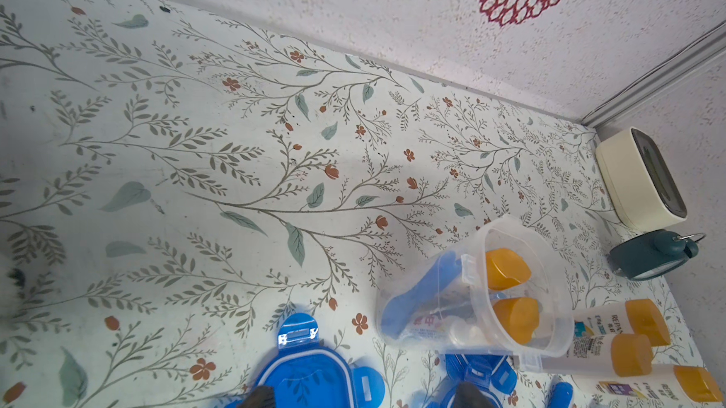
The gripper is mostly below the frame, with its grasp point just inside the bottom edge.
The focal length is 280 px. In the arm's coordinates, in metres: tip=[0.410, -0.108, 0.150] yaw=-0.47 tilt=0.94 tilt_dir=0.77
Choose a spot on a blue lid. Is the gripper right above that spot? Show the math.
Blue lid: pixel (311, 407)
Where the gripper would land: (295, 380)
Error right in the picture ≈ 0.015 m
Error up in the picture ≈ -0.018 m
Picture right, in the arm's axes = (cos(yaw), sin(yaw)) = (cos(-0.47), sin(-0.47)) = (0.892, -0.453)
Picture up, in the arm's axes = (-sin(yaw), cos(yaw)) = (0.453, 0.892)
Move = error right · picture right + error up · picture up = 0.015 · (0.892, -0.453) + (-0.018) · (0.453, 0.892) = (0.005, -0.023) m
New position = tip + move = (0.410, -0.108) + (0.005, -0.023) = (0.415, -0.131) m
Length of the move = √(0.005² + (-0.023)²) = 0.024 m
Lined up (within 0.02 m)? 0.024 ≥ 0.02, so no
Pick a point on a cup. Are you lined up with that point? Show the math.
Cup: pixel (475, 295)
Where the gripper would land: (295, 380)
Error right in the picture ≈ 0.068 m
Error up in the picture ≈ 0.042 m
Picture right, in the arm's axes = (cos(yaw), sin(yaw)) = (cos(-0.47), sin(-0.47)) = (0.892, -0.453)
Picture up, in the arm's axes = (-sin(yaw), cos(yaw)) = (0.453, 0.892)
Move = error right · picture right + error up · picture up = 0.068 · (0.892, -0.453) + 0.042 · (0.453, 0.892) = (0.080, 0.007) m
New position = tip + move = (0.410, -0.108) + (0.080, 0.007) = (0.490, -0.101) m
Length of the move = √(0.080² + 0.007²) = 0.080 m
Lined up (within 0.02 m)? 0.080 ≥ 0.02, so no
